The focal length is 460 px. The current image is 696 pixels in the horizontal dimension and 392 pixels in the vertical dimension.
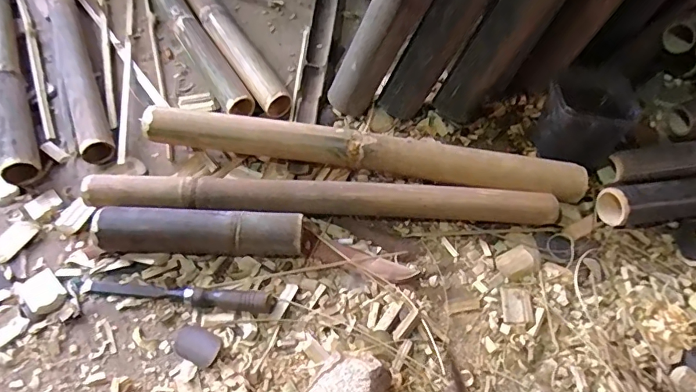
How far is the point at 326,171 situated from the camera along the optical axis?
0.719 meters

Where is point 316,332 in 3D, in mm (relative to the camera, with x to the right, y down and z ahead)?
(-39, 171, 579)

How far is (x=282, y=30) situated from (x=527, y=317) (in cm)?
68.7

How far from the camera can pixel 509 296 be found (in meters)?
0.618

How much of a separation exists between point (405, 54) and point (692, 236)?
50.4 centimetres

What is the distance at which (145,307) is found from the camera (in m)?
0.589

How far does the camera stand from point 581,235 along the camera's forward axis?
662 mm

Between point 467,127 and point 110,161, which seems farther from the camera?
point 467,127

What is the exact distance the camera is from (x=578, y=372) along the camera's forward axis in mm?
566

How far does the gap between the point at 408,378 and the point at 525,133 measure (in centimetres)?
46.7

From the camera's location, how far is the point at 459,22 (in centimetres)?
67.2

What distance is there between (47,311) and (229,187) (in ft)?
0.877

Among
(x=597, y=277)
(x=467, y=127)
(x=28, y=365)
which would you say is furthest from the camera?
(x=467, y=127)

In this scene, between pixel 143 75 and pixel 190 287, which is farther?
pixel 143 75

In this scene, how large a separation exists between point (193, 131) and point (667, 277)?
69.6cm

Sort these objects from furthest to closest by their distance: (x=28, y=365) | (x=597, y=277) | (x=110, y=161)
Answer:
(x=110, y=161) > (x=597, y=277) > (x=28, y=365)

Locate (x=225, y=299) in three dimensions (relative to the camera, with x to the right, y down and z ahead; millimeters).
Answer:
(-154, 130, 582)

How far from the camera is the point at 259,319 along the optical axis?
0.584 m

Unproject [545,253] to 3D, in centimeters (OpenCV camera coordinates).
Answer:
(27.9, 8.1, 65.5)

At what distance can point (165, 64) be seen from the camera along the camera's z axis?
850 millimetres

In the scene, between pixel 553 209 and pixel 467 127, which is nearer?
pixel 553 209

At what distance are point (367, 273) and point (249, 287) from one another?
6.21 inches

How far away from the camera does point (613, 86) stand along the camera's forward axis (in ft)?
2.299
